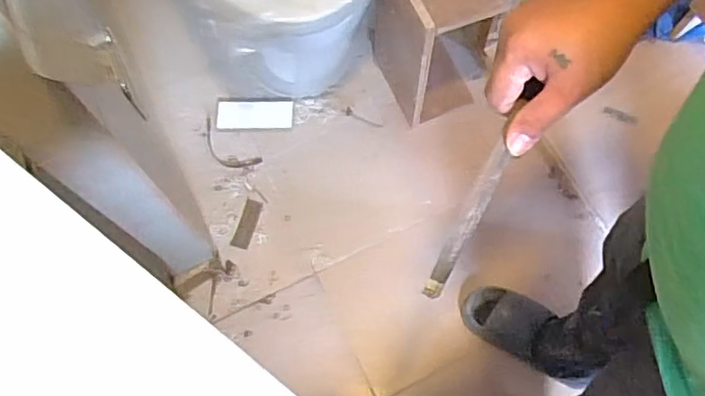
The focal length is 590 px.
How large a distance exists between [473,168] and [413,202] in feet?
0.553

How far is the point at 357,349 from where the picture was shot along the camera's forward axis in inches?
49.53

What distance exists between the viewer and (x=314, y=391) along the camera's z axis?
3.980 feet

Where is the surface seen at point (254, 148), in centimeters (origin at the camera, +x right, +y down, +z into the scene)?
(-23.6, -11.8, 141.6)

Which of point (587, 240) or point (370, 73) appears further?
point (370, 73)

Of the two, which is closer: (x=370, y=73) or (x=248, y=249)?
(x=248, y=249)

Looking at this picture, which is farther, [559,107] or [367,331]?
[367,331]

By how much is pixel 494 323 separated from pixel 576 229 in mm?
325

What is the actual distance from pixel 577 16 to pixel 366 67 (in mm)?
1120

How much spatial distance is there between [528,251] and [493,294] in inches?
6.88

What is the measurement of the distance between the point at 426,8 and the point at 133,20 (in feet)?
2.919

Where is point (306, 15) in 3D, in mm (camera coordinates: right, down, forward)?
(-81, -318, 1024)

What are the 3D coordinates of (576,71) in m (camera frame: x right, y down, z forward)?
(0.150, -0.085, 0.392)

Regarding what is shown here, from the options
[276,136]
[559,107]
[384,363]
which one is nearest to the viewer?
[559,107]

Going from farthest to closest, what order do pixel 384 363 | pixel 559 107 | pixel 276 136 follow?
pixel 276 136 → pixel 384 363 → pixel 559 107

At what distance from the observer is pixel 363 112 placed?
1437mm

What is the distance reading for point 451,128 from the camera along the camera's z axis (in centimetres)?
140.6

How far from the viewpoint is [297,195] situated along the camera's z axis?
1377 mm

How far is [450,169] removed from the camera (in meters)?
1.383

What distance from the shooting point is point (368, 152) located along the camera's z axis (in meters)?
1.406

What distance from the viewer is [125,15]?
1.552 m

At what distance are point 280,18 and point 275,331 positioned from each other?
641mm

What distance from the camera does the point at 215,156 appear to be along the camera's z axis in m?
1.410
